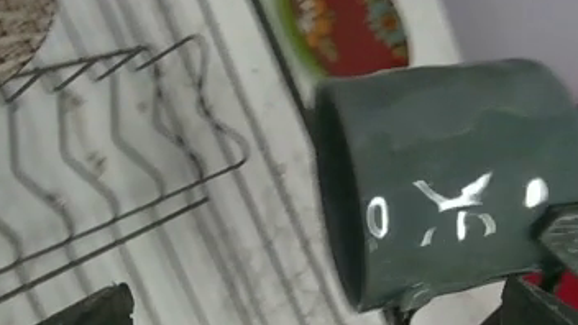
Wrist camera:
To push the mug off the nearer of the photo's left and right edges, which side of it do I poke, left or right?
left
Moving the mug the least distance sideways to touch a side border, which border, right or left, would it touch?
right
